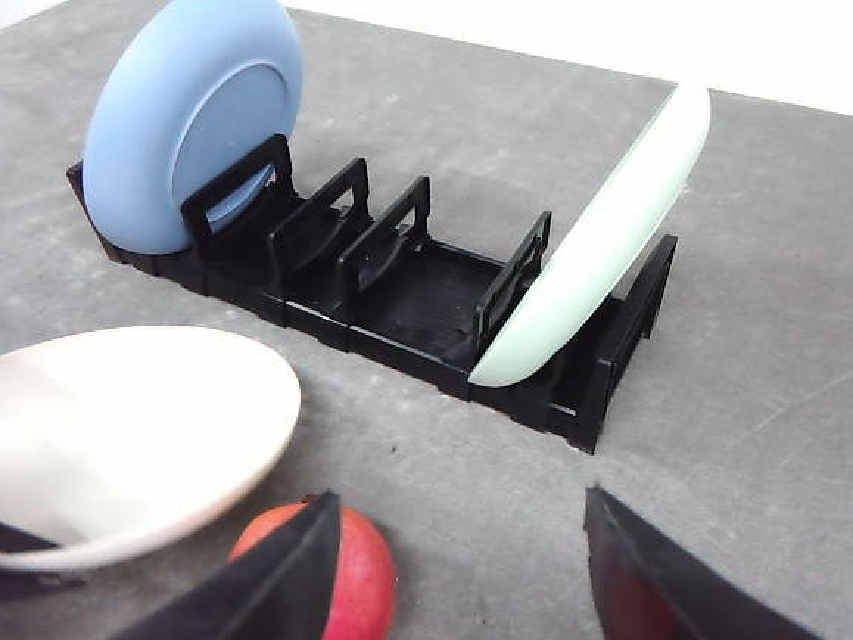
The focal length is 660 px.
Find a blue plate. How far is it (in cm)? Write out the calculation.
Position in the image: (192, 120)
Endpoints: (123, 55), (236, 161)
Size in pixels = √((236 - 123)² + (161 - 55)²) = 155 px
Real size ≈ 9.9 cm
Depth = focal length × real size / size in pixels = 660 × 9.9 / 155 = 42.2 cm
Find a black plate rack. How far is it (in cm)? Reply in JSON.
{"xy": [407, 303], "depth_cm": 46.9}
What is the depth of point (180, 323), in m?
0.468
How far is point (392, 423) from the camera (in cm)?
40.6
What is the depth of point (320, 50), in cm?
75.0
